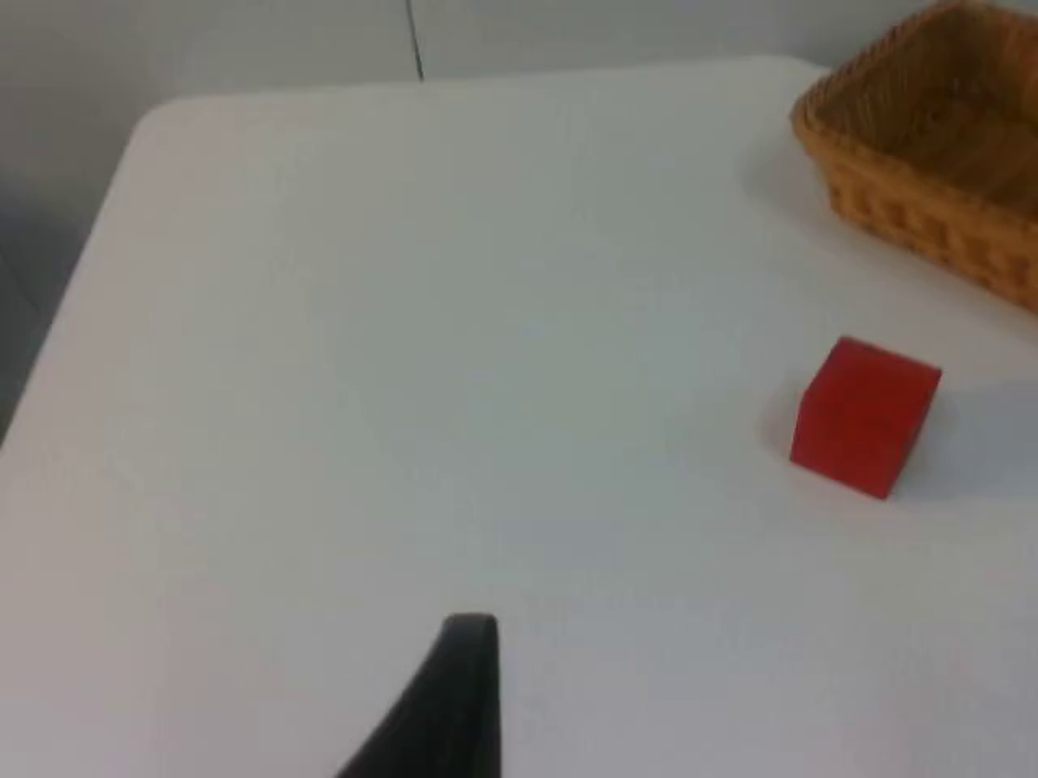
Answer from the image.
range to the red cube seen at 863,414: 0.456 m
